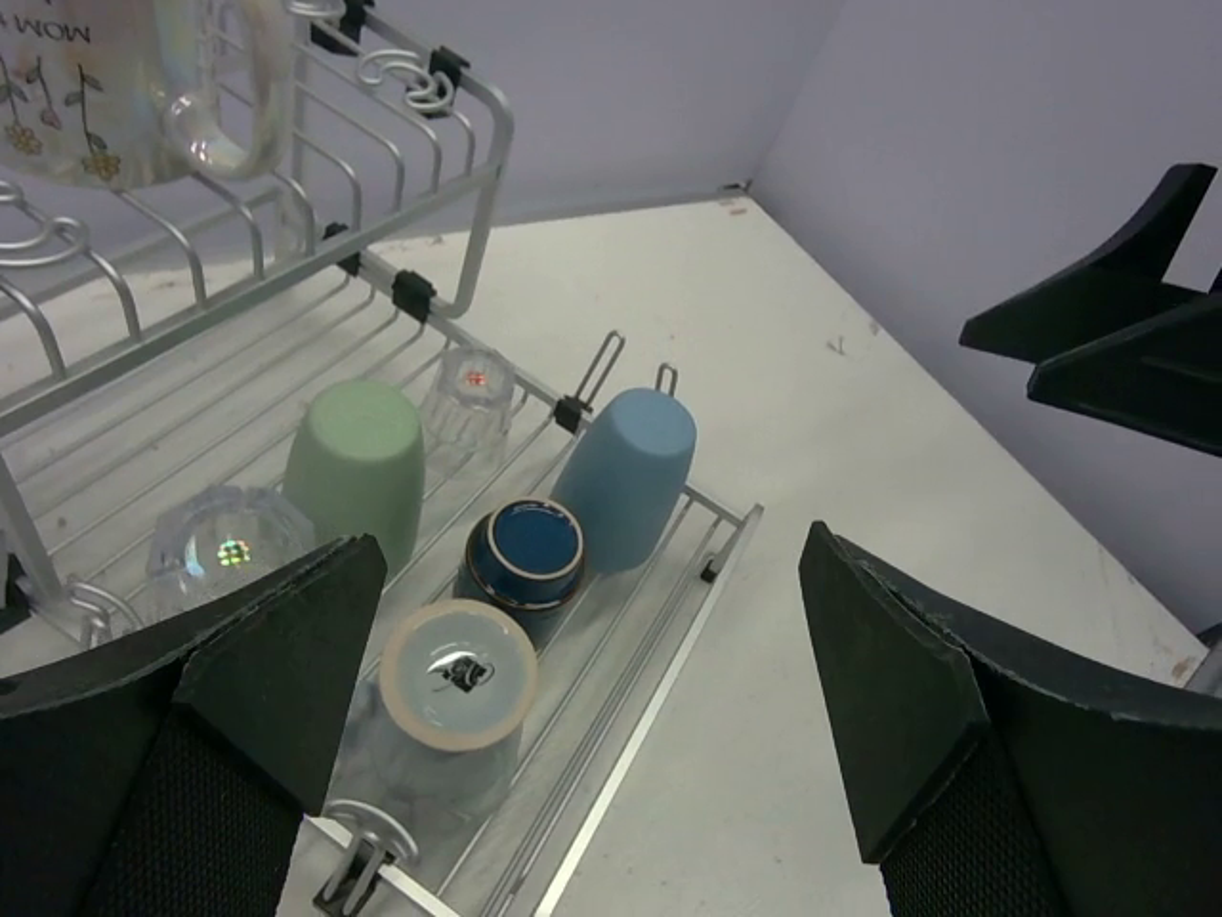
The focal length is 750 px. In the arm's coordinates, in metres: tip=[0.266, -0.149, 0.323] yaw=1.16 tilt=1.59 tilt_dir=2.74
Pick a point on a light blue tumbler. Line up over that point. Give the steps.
Light blue tumbler: pixel (621, 482)
Where the gripper would land: (428, 886)
Offset right in the image ≈ 0.068 m
Offset up in the image ≈ 0.195 m
Image right, in the arm's axes = (cos(yaw), sin(yaw)) = (cos(1.16), sin(1.16)) = (0.399, 0.917)
Image up, in the arm's axes = (-sin(yaw), cos(yaw)) = (-0.917, 0.399)
Move = offset right × image right + offset up × image up = 0.068 × (0.399, 0.917) + 0.195 × (-0.917, 0.399) = (-0.152, 0.140) m
New position = tip + move = (0.266, -0.149) + (-0.152, 0.140) = (0.114, -0.009) m
Length of the move = √((-0.152)² + 0.140²) = 0.207 m
Lined up before the move (within 0.02 m)? 0.207 ≥ 0.02, so no
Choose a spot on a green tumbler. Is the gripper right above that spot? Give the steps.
Green tumbler: pixel (354, 476)
Where the gripper would land: (428, 886)
Offset right in the image ≈ -0.069 m
Offset up in the image ≈ 0.150 m
Image right, in the arm's axes = (cos(yaw), sin(yaw)) = (cos(1.16), sin(1.16)) = (0.399, 0.917)
Image up, in the arm's axes = (-sin(yaw), cos(yaw)) = (-0.917, 0.399)
Move = offset right × image right + offset up × image up = -0.069 × (0.399, 0.917) + 0.150 × (-0.917, 0.399) = (-0.165, -0.003) m
New position = tip + move = (0.266, -0.149) + (-0.165, -0.003) = (0.101, -0.152) m
Length of the move = √((-0.165)² + (-0.003)²) = 0.165 m
Lined up (within 0.02 m)? 0.165 ≥ 0.02, so no
